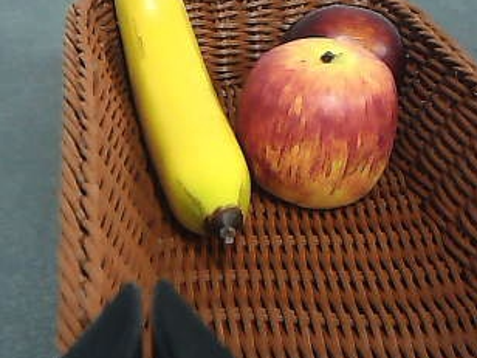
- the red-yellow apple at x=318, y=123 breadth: 7 cm.
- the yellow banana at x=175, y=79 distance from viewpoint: 33 cm.
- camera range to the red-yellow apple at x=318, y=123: 29 cm.
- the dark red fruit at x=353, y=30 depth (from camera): 35 cm.
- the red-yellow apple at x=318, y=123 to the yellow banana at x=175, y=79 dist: 7 cm.
